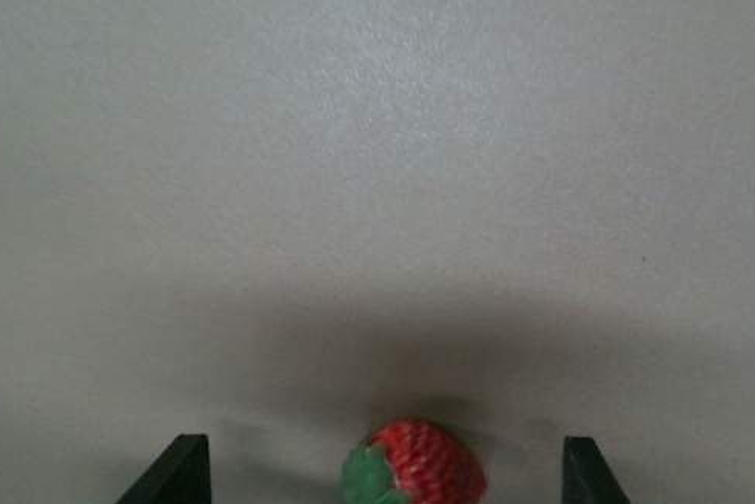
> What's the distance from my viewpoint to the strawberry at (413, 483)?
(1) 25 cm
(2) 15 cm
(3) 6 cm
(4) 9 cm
(2) 15 cm
